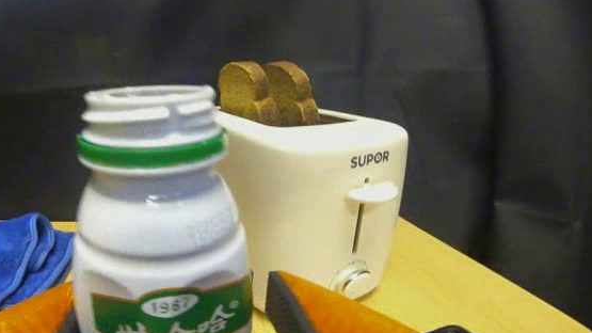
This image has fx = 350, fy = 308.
I want the one farther from the camera, point column 252, row 187 or point column 314, row 35.
Looks like point column 314, row 35.
please estimate depth for point column 285, row 298
Answer in centimeters.
Roughly 13.1 cm from the viewpoint.
Report the depth value at the white toaster at column 322, row 199. Answer in centimeters.
About 20.3 cm.
Is distance camera to point column 356, row 30 smaller than 81 cm? True or false?
True
Based on this photo, what's the distance between point column 198, row 77 and the white toaster at column 322, row 199 in centimeters?
Just about 24.8 cm.
Identify the one closer to the camera: point column 390, row 125 or point column 104, row 51.
It looks like point column 390, row 125 is nearer.
Camera distance of point column 198, row 77 in centimeters?
Estimated at 36.8 cm.
